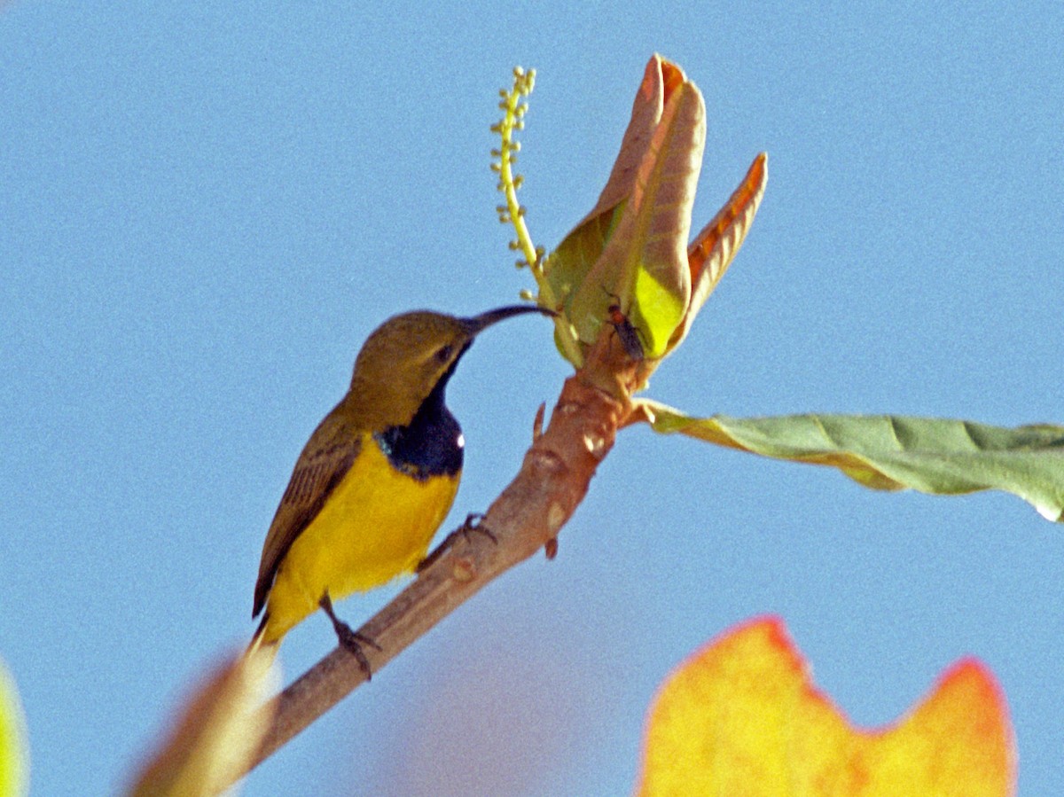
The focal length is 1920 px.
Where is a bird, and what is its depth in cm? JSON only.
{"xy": [371, 477], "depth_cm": 43.6}
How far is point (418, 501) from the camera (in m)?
0.43
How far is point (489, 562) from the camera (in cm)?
27.3
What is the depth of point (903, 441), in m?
0.33
